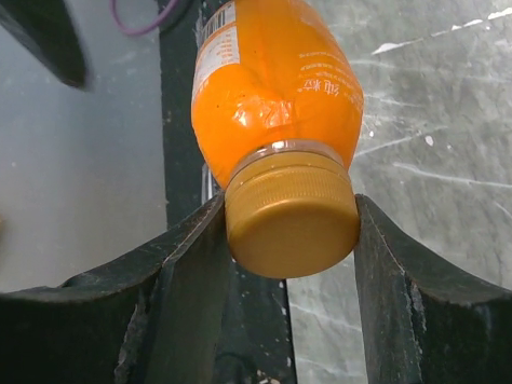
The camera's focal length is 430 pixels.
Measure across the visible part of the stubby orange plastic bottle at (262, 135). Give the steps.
Actual size ≈ 5.6 cm
Edges: (196, 135), (358, 135)
Apparent size = 358 - 196 = 162 px
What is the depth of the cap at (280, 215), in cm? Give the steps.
Actual size ≈ 3.6 cm
Edges: (227, 221), (356, 208)
Apparent size = sqrt((356 - 227)^2 + (221 - 208)^2) = 130 px
Depth = focal length * actual size / apparent size = 430 * 3.6 / 130 = 11.9 cm
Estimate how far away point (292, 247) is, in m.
0.123
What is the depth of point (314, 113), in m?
0.134
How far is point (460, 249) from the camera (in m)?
0.300
